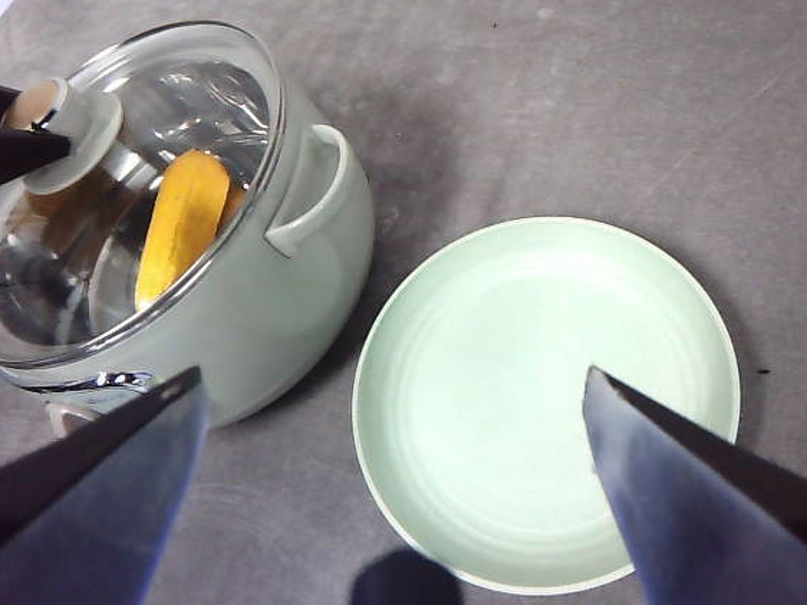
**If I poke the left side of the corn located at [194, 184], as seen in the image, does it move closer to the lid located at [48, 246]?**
no

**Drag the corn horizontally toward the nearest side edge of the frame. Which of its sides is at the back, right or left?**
right

